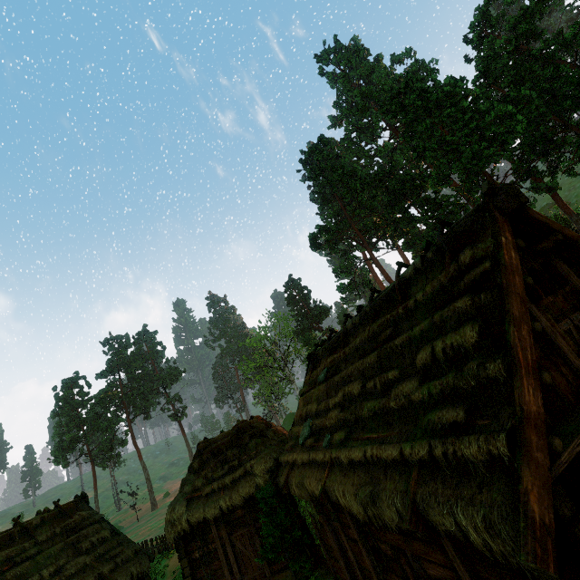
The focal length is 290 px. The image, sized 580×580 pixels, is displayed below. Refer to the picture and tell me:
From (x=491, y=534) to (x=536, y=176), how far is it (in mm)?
35435

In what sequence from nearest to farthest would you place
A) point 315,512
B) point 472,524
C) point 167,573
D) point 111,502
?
point 472,524 → point 315,512 → point 167,573 → point 111,502

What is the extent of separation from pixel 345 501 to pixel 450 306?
5.44m

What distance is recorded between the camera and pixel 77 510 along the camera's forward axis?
676 inches

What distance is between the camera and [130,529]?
1742 inches

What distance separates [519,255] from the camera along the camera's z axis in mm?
6605

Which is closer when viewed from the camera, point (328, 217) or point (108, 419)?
point (328, 217)

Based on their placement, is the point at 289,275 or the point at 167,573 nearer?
the point at 167,573

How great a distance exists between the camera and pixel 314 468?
380 inches

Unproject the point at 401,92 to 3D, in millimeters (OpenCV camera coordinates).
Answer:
(13087, -23237, 34188)

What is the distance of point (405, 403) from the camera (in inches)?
249

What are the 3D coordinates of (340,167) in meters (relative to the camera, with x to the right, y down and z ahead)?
(6.72, -16.41, 38.75)

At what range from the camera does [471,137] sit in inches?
1109

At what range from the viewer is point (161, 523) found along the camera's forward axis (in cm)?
3806

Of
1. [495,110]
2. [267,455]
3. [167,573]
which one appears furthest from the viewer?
[495,110]

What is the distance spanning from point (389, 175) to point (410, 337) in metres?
32.1

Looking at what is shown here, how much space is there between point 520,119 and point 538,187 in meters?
7.67

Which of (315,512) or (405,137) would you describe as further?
(405,137)

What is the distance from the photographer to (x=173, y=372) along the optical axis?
6356 cm

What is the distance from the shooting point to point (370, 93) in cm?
4288

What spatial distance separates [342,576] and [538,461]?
1041 cm

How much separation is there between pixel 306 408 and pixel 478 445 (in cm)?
951

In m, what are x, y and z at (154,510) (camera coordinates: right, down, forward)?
(-24.78, 40.35, 53.03)
